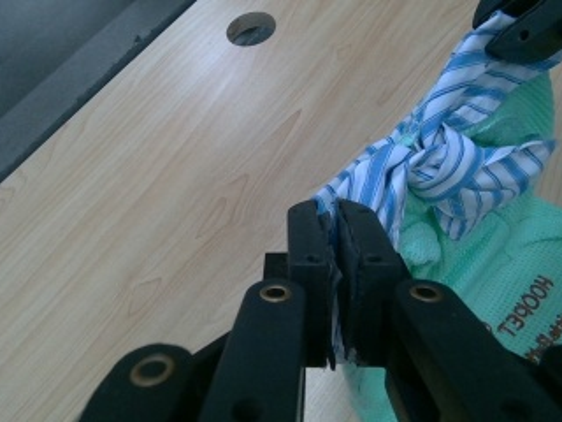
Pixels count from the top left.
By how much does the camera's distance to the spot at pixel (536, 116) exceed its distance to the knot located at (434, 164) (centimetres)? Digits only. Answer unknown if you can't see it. 2.3
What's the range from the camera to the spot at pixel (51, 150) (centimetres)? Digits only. 33.9
